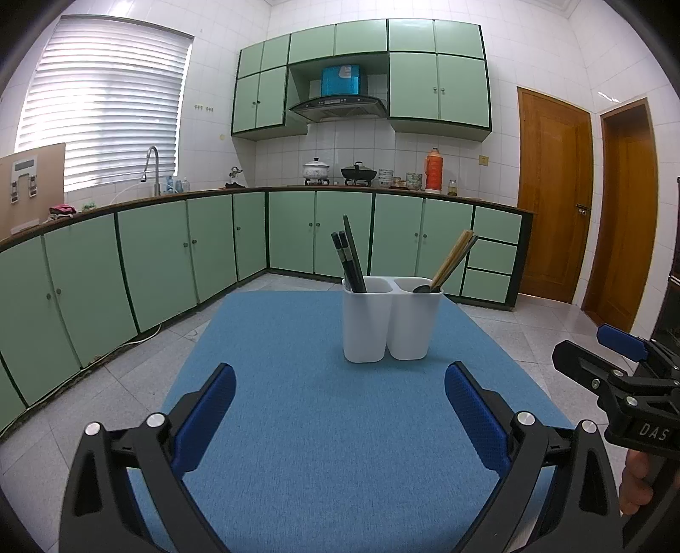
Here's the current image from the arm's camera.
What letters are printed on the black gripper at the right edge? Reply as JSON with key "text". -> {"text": "DAS"}
Where along the depth axis is the surface at (532, 154), counting from the camera (m)? -> Roughly 1.64 m
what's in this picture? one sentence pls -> A kitchen with green cabinets along the walls, seen past open gripper jaws over a blue-covered table that has a white utensil holder on it.
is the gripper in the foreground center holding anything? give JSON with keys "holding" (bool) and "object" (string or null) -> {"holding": false, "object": null}
The surface at (333, 288) vs the red thermos at (434, 170), which is nearer the lens? -> The red thermos at (434, 170)
Say whether the white two-compartment utensil holder at (394, 324) sits closer to the lens than the blue mat at (323, 426) does. -> No
Can you tell if the surface at (282, 253) is closer to the camera than the sink tap at (157, 173)? -> No
